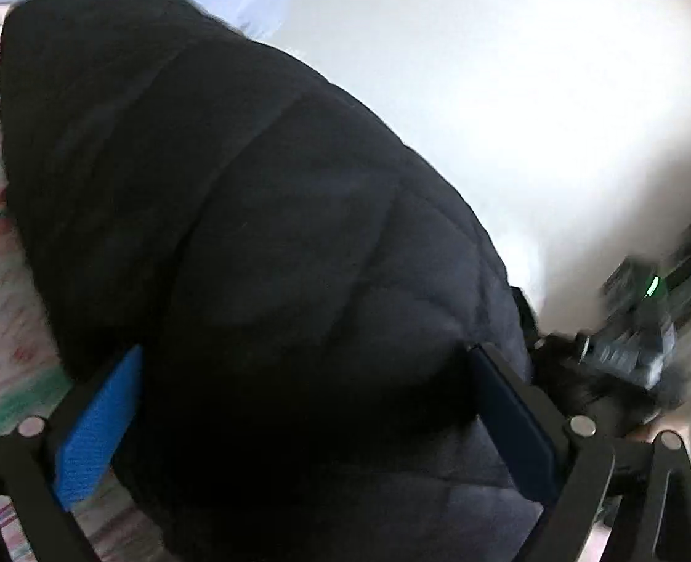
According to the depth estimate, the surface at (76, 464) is 6 centimetres from the camera.
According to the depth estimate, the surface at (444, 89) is 102 centimetres from the camera.
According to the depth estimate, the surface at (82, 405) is 7 centimetres from the camera.
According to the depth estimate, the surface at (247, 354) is 9 centimetres from the camera.
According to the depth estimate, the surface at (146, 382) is 10 centimetres from the camera.
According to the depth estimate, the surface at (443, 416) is 10 centimetres from the camera.
